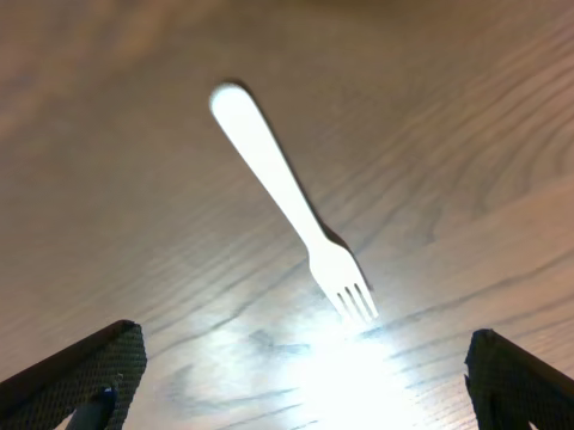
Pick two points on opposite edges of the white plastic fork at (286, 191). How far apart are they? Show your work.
Real span ≈ 16.5 cm
Edge pixels: (220, 85), (367, 320)
Apparent span = √((367 - 220)² + (320 - 85)²) = 277 px
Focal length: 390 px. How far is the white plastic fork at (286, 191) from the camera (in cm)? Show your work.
Depth = focal length · real span / apparent span = 390 · 16.5 / 277 = 23.2 cm
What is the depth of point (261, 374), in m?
0.254
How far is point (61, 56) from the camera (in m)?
0.204
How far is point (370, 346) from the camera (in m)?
0.250
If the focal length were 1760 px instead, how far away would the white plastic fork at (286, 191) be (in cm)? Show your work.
Depth = focal length · real span / apparent span = 1760 · 16.5 / 277 = 104.8 cm
